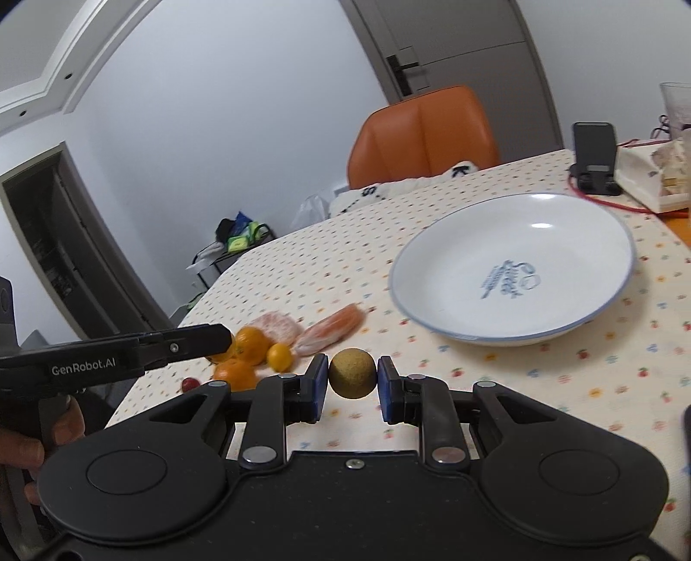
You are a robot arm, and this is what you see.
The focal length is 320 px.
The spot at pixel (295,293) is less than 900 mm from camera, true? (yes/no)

yes

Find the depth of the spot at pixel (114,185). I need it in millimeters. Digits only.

2078

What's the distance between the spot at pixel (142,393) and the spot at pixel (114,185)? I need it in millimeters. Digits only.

2645

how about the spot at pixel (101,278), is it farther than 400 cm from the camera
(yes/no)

no

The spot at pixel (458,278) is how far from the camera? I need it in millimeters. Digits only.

287

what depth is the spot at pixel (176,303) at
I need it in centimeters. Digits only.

270.1

